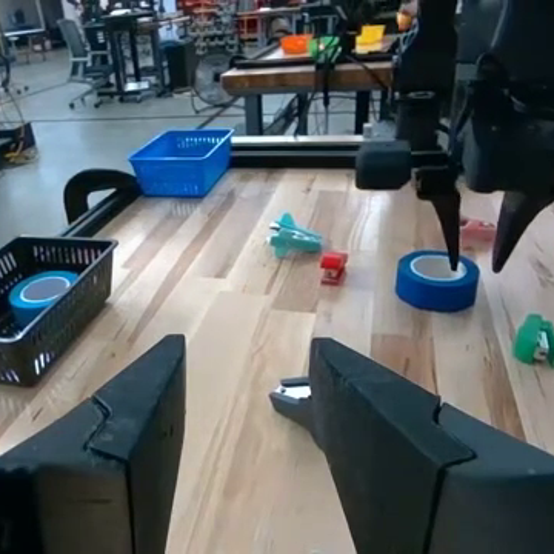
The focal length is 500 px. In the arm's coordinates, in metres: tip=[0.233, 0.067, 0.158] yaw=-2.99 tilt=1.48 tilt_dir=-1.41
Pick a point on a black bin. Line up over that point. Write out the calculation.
Black bin: at (14, 351)
Going straight down, the gripper lands: below the image
Gap right in the image ≈ -0.151 m
Gap up in the image ≈ 0.196 m
Image right, in the arm's axes = (cos(yaw), sin(yaw)) = (cos(-2.99), sin(-2.99)) = (-0.989, -0.151)
Image up, in the arm's axes = (-sin(yaw), cos(yaw)) = (0.151, -0.989)
Move = gap right * image right + gap up * image up = -0.151 * (-0.989, -0.151) + 0.196 * (0.151, -0.989) = (0.179, -0.171) m
Target = tip + move = (0.233, 0.067) + (0.179, -0.171) = (0.412, -0.104) m
Length of the move = sqrt(0.179^2 + (-0.171)^2) = 0.248 m
Already lined up (within 0.02 m)? 0.248 >= 0.02, so no
